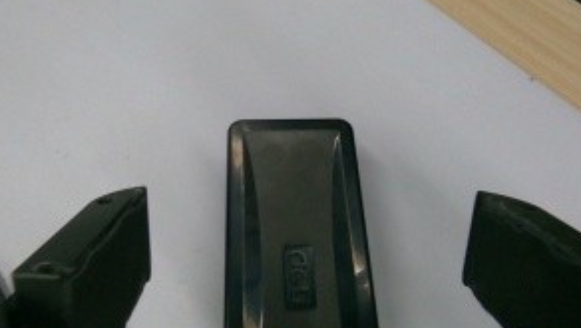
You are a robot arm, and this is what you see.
- Estimate the camera's range to the eraser at (295, 271). [cm]
- About 14.2 centimeters
- Let me know the depth of the wooden strip at (540, 32). [cm]
- About 27.2 centimeters
- depth of point (333, 146)
[cm]
- About 16.5 centimeters
- Which is farther from the spot the photo was taken from, point (301, 215) or point (536, 72)?
- Point (536, 72)
- delta depth point (203, 78) vs point (40, 233) (cm)?
- About 4.3 centimeters
- Give me the depth of point (440, 26). [cm]
- About 23.9 centimeters
- Quick check: how far is the eraser at (295, 271) from the wooden strip at (540, 32) (cm)?
- About 22.8 centimeters
- Checking: how far is point (388, 2) from my camera right now (cm)?
- About 24.5 centimeters
